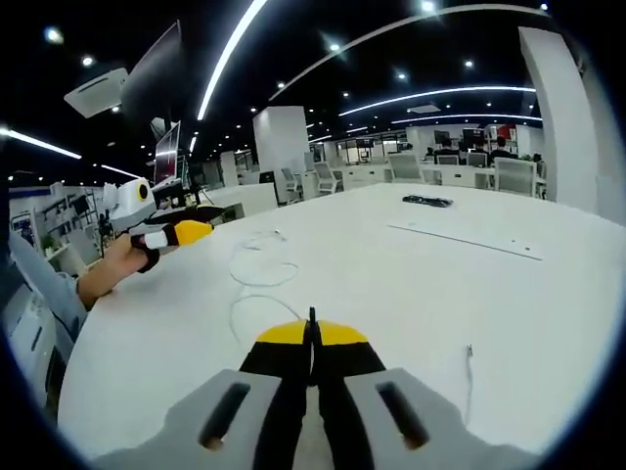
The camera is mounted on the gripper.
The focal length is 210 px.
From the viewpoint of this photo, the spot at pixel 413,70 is 279 cm away.
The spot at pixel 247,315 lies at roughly 20 cm from the camera.
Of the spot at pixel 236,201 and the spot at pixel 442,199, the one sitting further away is the spot at pixel 236,201.
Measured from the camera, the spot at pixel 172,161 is 67 cm away.
